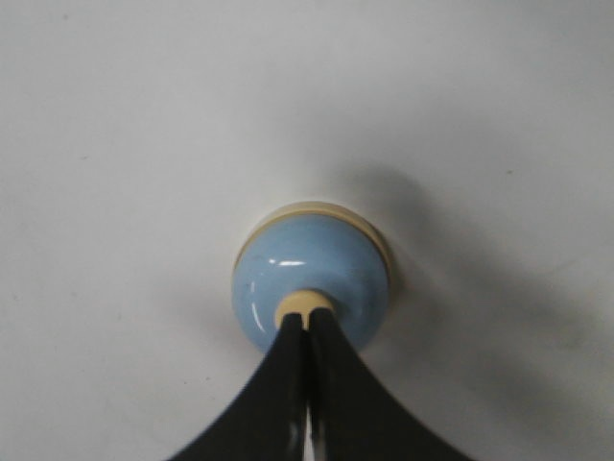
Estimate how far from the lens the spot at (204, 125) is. 185 mm
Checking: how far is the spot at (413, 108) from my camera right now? 178 mm
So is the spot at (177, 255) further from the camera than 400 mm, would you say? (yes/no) no
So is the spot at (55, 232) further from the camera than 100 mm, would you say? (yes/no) yes
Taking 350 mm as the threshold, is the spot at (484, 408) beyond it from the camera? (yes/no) no
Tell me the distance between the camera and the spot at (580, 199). 181 mm
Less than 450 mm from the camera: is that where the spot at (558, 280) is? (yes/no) yes
